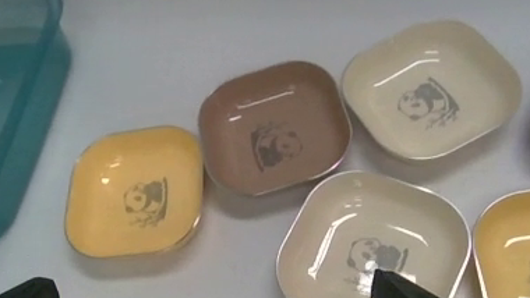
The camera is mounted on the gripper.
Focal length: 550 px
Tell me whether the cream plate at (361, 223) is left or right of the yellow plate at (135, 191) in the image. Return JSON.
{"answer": "right"}
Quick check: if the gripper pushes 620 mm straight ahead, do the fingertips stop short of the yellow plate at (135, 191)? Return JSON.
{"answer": false}
